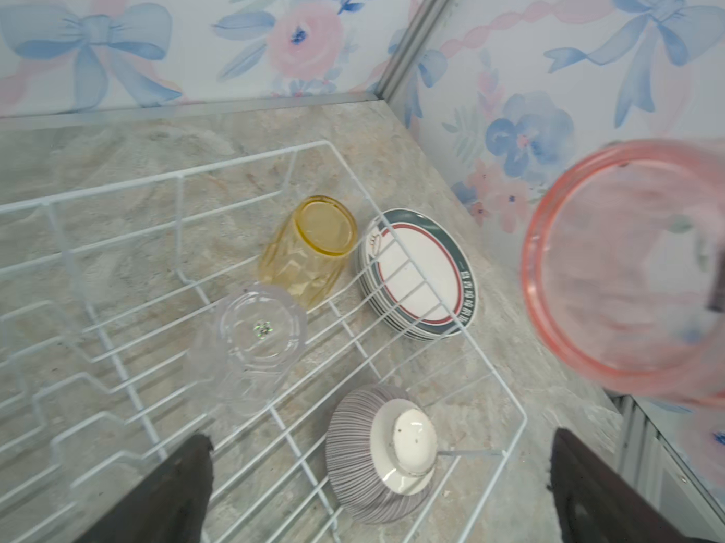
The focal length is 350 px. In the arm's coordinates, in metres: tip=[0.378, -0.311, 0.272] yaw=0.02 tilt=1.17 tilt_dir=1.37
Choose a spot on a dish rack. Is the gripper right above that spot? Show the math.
Dish rack: at (47, 302)
Spot straight below the gripper: (220, 509)
Gap right in the picture: about -0.166 m
Gap up in the picture: about 0.127 m
Picture right, in the arm's axes = (cos(yaw), sin(yaw)) = (cos(0.02), sin(0.02)) = (1.000, 0.020)
Picture up, in the arm's axes = (-sin(yaw), cos(yaw)) = (-0.020, 1.000)
Move = gap right * picture right + gap up * picture up = -0.166 * (1.000, 0.020) + 0.127 * (-0.020, 1.000) = (-0.169, 0.124) m
Goal = tip + move = (0.378, -0.311) + (-0.169, 0.124) = (0.209, -0.187) m
Length of the move = sqrt((-0.169)^2 + 0.124^2) = 0.210 m
Lined up (within 0.02 m)? 0.210 >= 0.02, so no
